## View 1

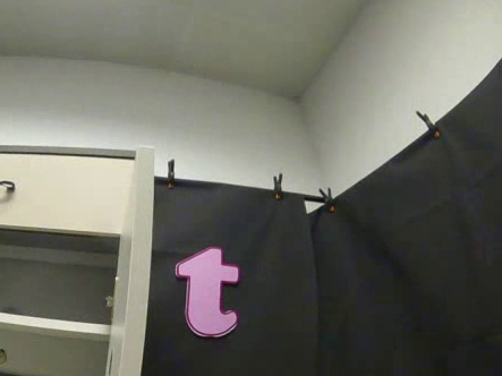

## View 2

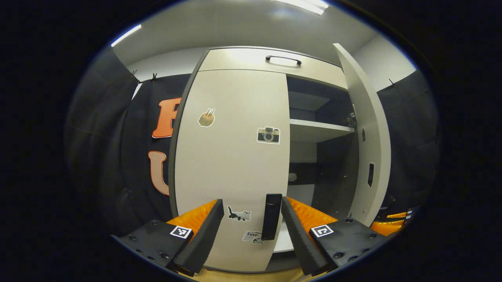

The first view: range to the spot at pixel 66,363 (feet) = 1.9
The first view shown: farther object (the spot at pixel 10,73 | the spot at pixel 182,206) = spot at pixel 10,73
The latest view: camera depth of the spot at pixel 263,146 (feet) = 0.8
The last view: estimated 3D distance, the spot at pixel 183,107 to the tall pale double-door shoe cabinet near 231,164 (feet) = 0.6
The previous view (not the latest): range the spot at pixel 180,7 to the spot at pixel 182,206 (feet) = 5.3
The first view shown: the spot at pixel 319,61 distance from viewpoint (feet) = 8.2
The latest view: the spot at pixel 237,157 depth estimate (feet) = 0.8
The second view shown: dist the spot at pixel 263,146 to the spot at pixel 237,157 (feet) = 0.2
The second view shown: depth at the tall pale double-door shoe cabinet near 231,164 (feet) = 0.8
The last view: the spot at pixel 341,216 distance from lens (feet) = 0.9
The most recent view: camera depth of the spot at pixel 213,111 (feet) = 0.9
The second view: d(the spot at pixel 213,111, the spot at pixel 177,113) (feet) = 0.3
